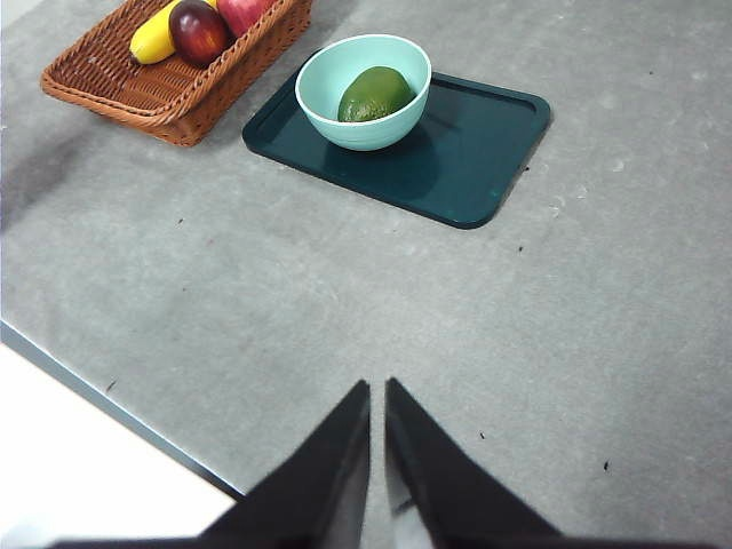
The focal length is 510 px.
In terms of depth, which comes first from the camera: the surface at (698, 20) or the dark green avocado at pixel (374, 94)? The dark green avocado at pixel (374, 94)
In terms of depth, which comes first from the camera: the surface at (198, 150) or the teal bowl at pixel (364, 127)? The teal bowl at pixel (364, 127)
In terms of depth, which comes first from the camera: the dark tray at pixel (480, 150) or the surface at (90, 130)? The dark tray at pixel (480, 150)
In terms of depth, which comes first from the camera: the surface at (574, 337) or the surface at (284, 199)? The surface at (574, 337)
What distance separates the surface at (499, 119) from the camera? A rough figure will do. Around 48 centimetres
